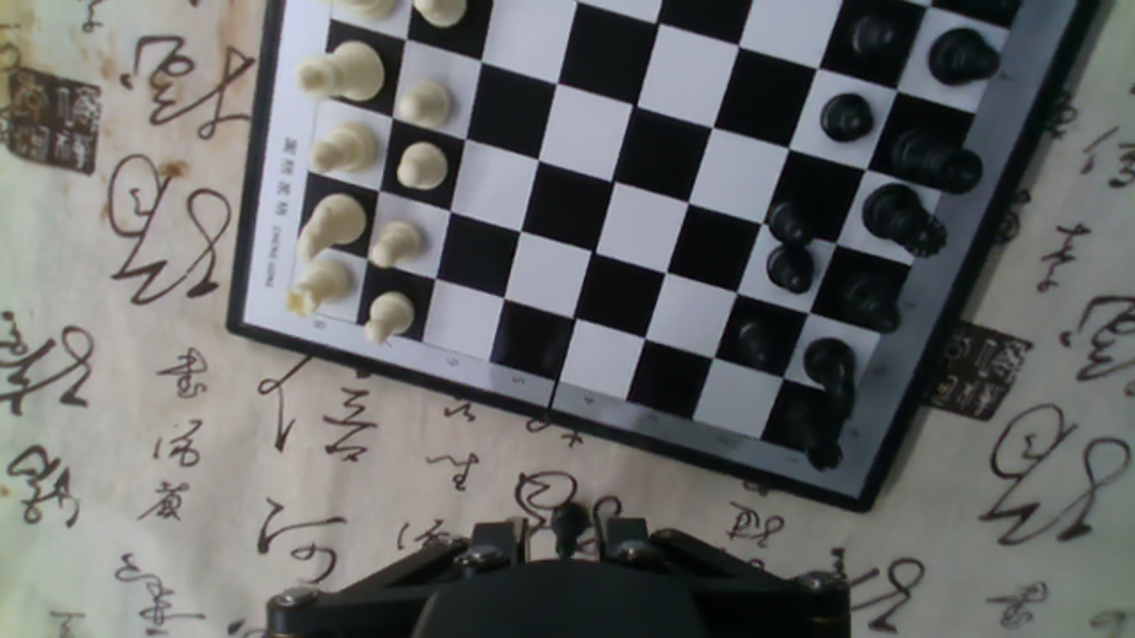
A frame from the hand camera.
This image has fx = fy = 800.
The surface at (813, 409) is 18 mm above the table.
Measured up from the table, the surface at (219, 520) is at 0 mm.
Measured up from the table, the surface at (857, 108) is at 23 mm.
